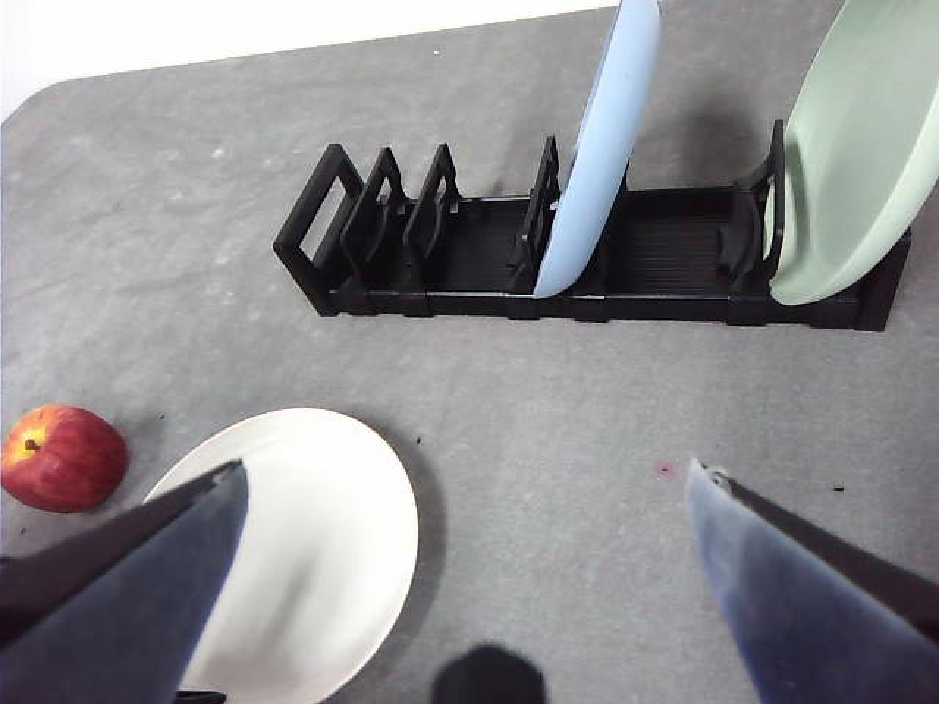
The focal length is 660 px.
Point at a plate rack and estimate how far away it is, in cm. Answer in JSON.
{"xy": [484, 266], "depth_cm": 50.8}
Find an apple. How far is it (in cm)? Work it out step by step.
Position in the image: (60, 456)
Endpoints: (47, 511), (82, 408)
Apparent size = √((82 - 47)² + (511 - 408)²) = 109 px
Real size ≈ 7.0 cm
Distance from the camera = focal length · real size / apparent size = 660 · 7.0 / 109 = 42.4 cm
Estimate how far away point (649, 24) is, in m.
0.334
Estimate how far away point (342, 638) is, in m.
0.366
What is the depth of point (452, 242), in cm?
53.1
